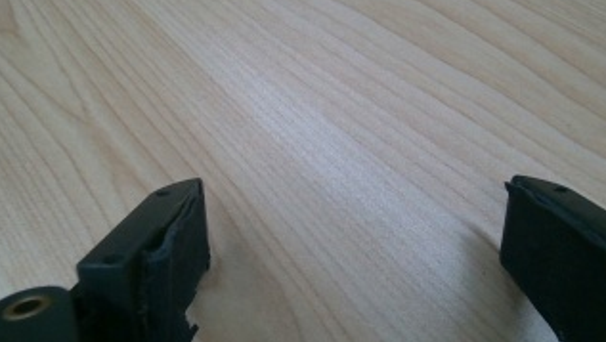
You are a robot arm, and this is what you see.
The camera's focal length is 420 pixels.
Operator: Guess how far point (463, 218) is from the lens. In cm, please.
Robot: 10.9cm
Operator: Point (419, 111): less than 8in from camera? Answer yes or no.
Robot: yes
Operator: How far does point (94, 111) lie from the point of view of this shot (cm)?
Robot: 13.0cm
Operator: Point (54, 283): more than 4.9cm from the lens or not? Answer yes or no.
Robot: yes
